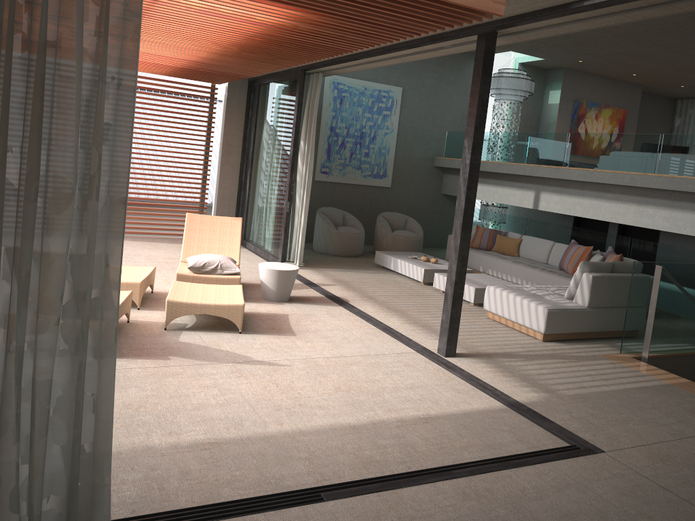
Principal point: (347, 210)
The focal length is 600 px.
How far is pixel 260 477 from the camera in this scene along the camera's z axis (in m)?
3.15

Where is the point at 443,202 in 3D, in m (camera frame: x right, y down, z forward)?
(2.10, -0.17, 13.10)

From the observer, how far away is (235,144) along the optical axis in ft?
35.6

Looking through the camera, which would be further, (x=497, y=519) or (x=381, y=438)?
(x=381, y=438)

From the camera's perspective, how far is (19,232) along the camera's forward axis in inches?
80.8

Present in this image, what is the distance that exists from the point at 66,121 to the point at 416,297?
6.28 metres

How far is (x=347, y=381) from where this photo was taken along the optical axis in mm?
4650

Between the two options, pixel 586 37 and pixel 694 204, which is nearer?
pixel 694 204

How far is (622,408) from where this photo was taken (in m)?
4.67

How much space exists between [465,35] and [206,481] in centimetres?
415

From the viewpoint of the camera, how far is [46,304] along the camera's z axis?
83.6 inches

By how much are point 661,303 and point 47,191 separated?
6323 mm

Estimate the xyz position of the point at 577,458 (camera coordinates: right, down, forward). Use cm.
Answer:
(143, 155, 374)

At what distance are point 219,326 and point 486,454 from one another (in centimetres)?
291

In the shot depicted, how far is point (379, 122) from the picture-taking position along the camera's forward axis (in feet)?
39.7

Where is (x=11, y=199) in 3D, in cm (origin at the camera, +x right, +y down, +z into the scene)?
(-122, -4, 217)

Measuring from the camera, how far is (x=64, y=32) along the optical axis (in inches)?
79.6

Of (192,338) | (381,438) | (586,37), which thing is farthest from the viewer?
(586,37)

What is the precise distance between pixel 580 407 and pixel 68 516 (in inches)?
146

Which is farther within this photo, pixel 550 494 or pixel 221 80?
pixel 221 80

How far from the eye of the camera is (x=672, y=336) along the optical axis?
6.62 m

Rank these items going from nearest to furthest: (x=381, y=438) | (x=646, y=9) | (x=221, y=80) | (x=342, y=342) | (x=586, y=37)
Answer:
1. (x=381, y=438)
2. (x=646, y=9)
3. (x=342, y=342)
4. (x=221, y=80)
5. (x=586, y=37)

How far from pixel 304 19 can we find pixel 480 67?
1.60m
